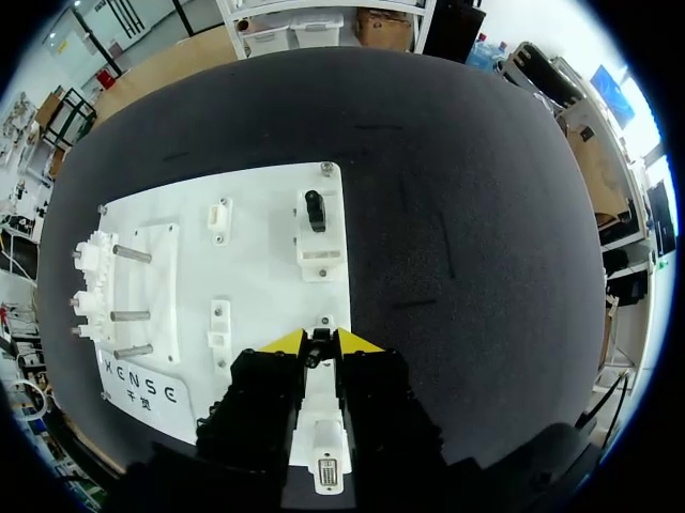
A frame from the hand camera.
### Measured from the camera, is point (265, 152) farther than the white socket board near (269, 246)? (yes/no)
yes

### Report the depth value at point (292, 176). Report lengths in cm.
about 17.0 cm

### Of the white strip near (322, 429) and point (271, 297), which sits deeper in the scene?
point (271, 297)

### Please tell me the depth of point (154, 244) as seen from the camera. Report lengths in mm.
about 155 mm

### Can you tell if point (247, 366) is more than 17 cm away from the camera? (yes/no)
no

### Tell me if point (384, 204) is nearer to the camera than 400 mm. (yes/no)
yes

